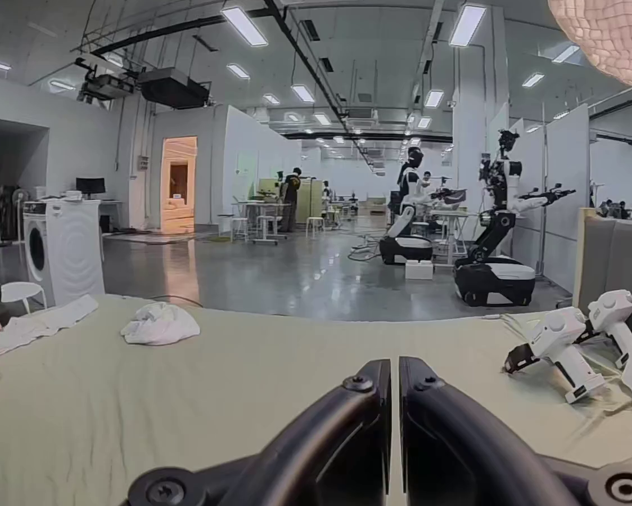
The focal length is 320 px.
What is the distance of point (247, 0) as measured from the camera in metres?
4.249

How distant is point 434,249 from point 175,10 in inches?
270.41

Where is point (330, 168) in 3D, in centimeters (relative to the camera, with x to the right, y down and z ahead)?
(31.3, -198.7, 742.0)

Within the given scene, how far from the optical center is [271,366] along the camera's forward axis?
76.1cm

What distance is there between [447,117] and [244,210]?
5.094 metres

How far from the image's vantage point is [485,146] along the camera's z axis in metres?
5.077

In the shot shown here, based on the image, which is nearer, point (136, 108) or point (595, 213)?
point (595, 213)

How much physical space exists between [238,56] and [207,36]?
37.50 inches

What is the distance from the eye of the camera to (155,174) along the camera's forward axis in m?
7.150

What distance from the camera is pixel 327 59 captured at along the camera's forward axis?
275.04 inches

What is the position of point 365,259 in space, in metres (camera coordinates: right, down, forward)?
(0.691, 0.098, 4.495)

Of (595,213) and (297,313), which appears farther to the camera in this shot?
(297,313)

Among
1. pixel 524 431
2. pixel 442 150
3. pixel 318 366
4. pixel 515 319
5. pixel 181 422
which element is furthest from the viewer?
pixel 442 150

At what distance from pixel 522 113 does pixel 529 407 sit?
788.3 cm

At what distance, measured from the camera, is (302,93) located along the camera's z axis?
704.1 centimetres

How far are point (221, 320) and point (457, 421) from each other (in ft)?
3.506

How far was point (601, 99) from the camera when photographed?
16.650 ft

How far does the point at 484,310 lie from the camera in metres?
2.279

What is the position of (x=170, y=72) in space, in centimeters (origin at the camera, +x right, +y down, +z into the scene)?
(-322.6, -351.2, 559.9)

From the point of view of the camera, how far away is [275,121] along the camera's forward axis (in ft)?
25.752

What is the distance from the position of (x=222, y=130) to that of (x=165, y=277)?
14.419 ft

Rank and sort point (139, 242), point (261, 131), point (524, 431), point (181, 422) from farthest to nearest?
point (261, 131) > point (139, 242) > point (181, 422) > point (524, 431)
